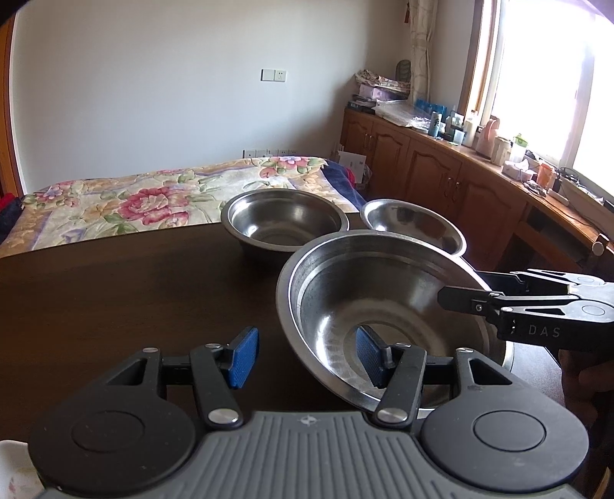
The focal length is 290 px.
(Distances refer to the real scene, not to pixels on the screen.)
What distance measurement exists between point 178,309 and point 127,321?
0.158ft

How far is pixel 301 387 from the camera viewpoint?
0.19 metres

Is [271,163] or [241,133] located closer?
[271,163]

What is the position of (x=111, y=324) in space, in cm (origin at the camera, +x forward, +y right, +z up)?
(19.7, -17.2, -4.9)

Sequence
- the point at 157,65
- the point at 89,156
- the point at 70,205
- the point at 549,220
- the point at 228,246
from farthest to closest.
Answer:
1. the point at 89,156
2. the point at 157,65
3. the point at 549,220
4. the point at 70,205
5. the point at 228,246

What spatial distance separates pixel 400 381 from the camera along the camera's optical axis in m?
0.07

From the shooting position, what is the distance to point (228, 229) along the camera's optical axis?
0.852ft

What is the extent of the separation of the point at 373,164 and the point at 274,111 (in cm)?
78.9

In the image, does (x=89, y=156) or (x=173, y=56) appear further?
(x=89, y=156)

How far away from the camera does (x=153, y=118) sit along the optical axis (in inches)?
58.34

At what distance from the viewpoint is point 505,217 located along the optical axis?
3.302 feet

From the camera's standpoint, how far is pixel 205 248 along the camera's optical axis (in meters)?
0.30

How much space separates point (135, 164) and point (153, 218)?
1.20 m

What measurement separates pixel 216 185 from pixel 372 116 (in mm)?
1217

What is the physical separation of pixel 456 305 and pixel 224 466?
0.19 meters

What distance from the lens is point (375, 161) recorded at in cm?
178.3

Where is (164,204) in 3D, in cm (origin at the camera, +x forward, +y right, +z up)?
(89.3, -51.7, 22.1)

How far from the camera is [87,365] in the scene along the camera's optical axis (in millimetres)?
161

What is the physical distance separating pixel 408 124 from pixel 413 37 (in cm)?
78.0

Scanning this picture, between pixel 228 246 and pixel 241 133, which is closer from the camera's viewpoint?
pixel 228 246

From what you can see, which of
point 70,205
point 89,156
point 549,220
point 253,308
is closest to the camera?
point 253,308

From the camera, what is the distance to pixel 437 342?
20.9 cm

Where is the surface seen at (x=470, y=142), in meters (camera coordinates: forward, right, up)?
(1.370, 0.922, 0.731)
